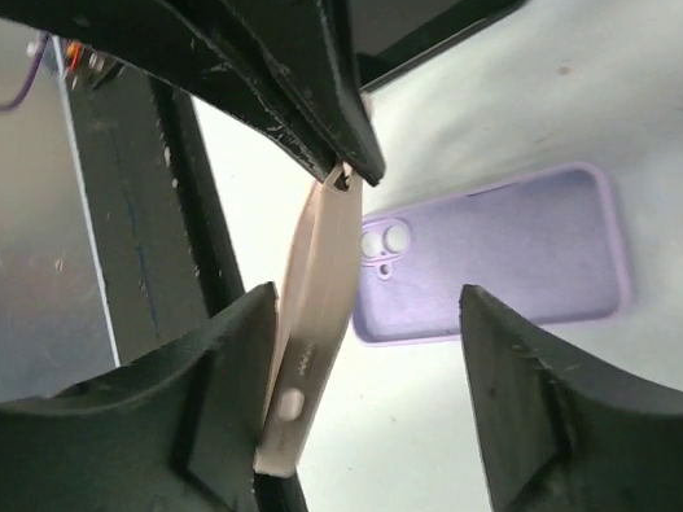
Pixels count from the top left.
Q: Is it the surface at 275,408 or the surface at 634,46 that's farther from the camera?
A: the surface at 634,46
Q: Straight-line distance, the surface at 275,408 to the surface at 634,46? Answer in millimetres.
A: ~222 mm
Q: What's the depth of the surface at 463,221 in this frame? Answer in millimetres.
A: ~269 mm
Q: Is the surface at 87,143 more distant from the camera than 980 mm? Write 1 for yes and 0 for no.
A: 0
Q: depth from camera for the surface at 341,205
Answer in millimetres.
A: ~144 mm
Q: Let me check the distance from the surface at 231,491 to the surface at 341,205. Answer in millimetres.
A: ~76 mm
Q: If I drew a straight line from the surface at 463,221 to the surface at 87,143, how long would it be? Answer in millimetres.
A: ~385 mm
